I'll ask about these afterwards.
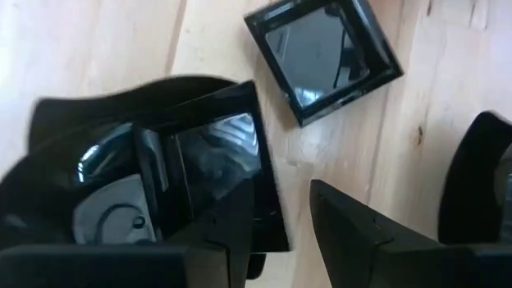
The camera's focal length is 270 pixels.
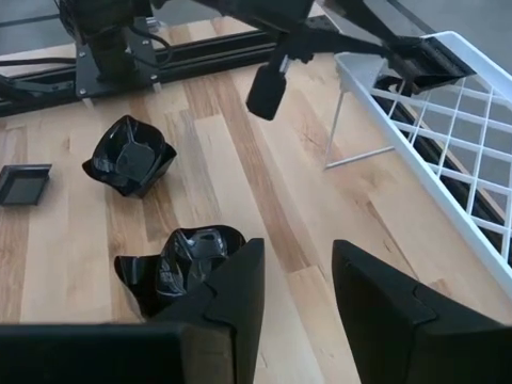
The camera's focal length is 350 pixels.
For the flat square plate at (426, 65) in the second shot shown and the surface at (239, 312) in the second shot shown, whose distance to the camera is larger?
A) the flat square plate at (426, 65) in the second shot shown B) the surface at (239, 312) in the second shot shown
A) the flat square plate at (426, 65) in the second shot shown
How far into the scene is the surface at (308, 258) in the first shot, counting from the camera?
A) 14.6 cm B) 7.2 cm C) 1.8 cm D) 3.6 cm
A) 14.6 cm
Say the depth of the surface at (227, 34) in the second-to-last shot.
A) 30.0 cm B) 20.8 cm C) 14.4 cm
C) 14.4 cm
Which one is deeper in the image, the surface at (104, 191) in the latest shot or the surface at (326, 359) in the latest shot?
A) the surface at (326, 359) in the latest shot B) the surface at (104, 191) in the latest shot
B) the surface at (104, 191) in the latest shot
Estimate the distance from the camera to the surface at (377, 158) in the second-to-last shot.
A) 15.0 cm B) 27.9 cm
A) 15.0 cm
